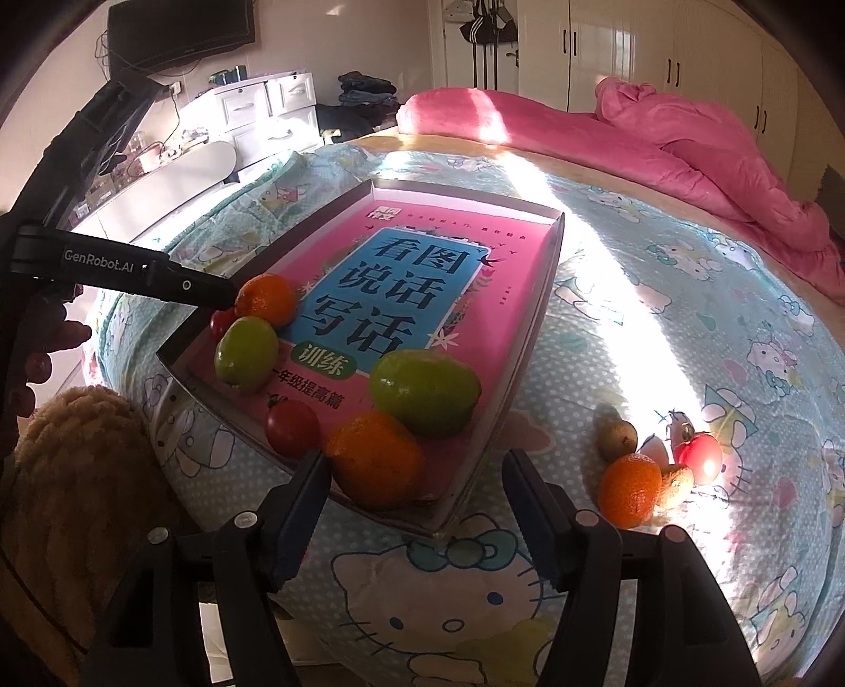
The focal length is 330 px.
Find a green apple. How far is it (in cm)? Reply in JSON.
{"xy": [423, 387], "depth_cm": 14.0}
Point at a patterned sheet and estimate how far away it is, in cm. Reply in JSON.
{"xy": [664, 316], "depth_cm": 22.6}
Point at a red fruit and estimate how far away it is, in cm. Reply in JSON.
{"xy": [291, 425], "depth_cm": 14.7}
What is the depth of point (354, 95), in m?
1.519
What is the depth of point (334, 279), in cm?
25.5
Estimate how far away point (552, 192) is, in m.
0.394
